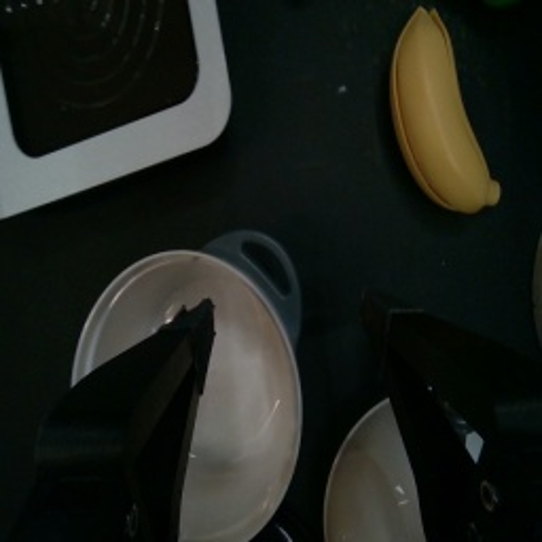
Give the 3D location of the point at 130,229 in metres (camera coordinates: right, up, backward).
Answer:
(-0.107, 0.022, -0.250)

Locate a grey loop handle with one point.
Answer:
(259,265)

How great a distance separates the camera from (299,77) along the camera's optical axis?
0.800 feet

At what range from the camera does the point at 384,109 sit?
242 mm

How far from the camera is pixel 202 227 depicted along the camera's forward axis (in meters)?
0.248

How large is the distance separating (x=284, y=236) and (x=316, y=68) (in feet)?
0.312

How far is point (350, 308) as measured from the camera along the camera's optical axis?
244 millimetres

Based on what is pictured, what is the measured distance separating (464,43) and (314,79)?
11.1cm

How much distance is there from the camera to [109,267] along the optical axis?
25.1 centimetres

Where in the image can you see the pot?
[242,390]

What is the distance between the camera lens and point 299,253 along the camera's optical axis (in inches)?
9.65

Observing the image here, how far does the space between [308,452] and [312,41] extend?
0.228m

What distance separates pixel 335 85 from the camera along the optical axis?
243 millimetres

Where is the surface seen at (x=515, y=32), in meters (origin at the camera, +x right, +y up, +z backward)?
(0.176, 0.128, -0.239)

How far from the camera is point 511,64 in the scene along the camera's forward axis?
23.9 centimetres

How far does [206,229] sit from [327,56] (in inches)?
5.14

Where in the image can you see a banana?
(447, 106)
